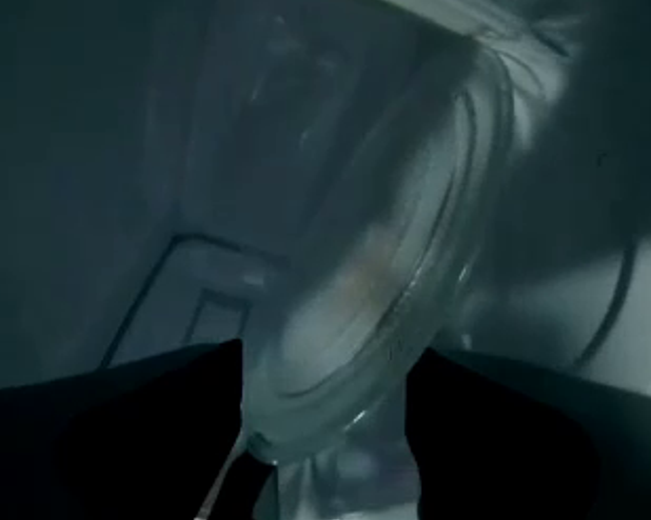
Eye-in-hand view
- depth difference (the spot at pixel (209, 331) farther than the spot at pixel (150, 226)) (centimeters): 5
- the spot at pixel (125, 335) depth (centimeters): 28
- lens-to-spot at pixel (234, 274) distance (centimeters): 38
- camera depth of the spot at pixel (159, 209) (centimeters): 30
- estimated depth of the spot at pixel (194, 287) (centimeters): 36
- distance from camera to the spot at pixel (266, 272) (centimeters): 39
